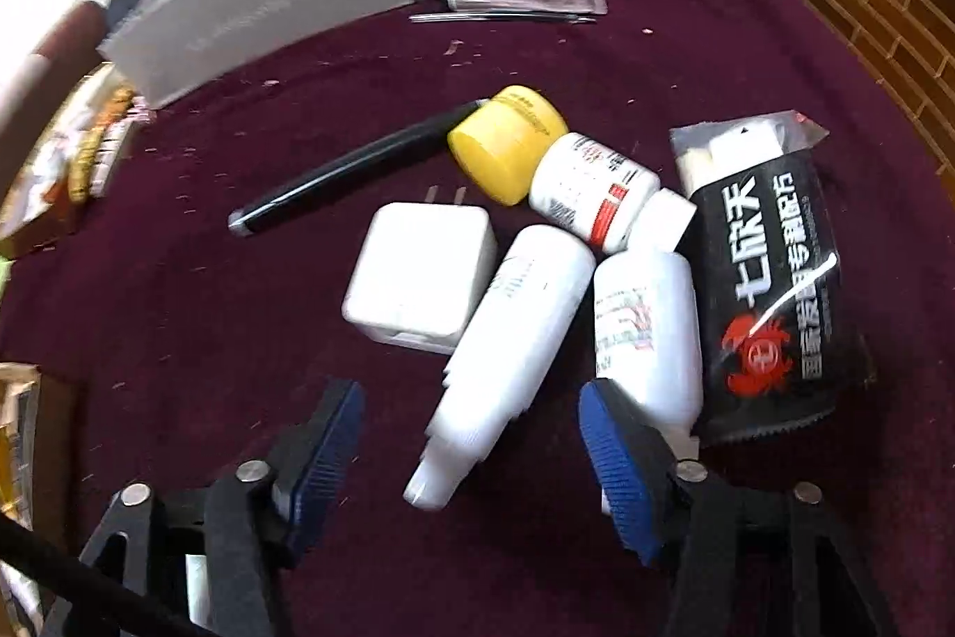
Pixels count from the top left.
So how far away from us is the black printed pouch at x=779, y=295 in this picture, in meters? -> 0.107 meters
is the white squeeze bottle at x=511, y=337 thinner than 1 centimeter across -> no
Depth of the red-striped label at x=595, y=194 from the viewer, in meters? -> 0.141 meters
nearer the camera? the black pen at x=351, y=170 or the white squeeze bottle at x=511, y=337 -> the white squeeze bottle
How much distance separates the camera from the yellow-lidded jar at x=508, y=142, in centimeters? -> 15.6 centimeters
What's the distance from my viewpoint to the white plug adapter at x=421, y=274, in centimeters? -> 15.0 centimeters
